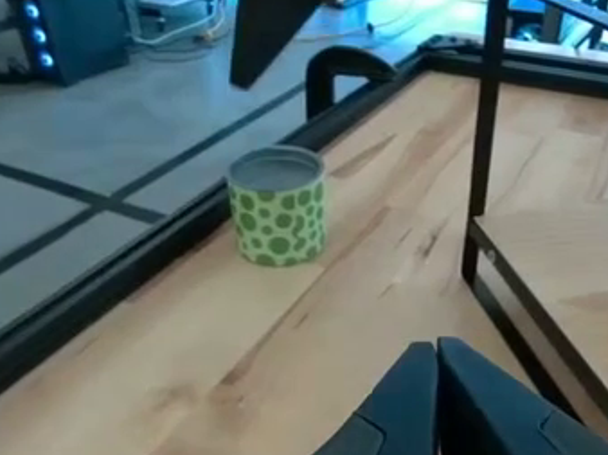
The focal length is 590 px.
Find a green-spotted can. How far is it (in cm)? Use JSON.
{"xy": [277, 173], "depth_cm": 38.6}
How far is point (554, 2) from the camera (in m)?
0.235
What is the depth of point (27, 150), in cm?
235.3
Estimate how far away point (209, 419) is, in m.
0.285
